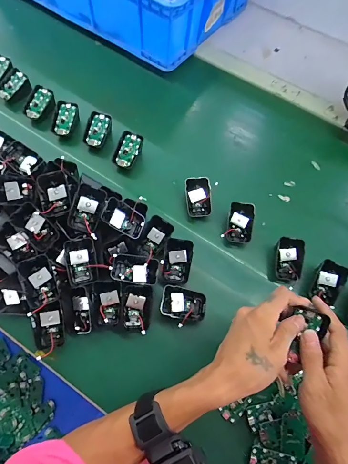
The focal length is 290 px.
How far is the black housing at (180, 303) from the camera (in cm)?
44.2
